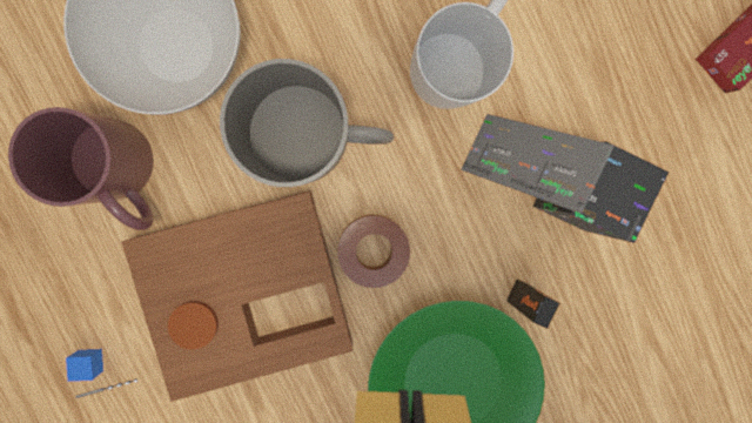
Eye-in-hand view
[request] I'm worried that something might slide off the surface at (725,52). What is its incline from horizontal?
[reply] 0 degrees.
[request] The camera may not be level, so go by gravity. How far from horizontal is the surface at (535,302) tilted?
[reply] 89 degrees.
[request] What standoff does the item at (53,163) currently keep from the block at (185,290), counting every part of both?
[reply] 0.8 centimeters.
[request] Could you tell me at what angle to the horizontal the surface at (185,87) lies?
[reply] 42 degrees.
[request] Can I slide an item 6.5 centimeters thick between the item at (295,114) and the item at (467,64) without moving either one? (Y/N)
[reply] N.
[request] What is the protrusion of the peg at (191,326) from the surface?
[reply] 0.8 centimeters.
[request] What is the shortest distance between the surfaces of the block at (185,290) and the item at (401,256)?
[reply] 0.8 centimeters.
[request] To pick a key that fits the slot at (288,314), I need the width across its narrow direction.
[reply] 3.8 centimeters.
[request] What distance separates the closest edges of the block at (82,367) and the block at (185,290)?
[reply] 5.6 centimeters.
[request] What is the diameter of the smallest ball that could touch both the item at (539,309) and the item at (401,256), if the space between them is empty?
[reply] 10.1 centimeters.
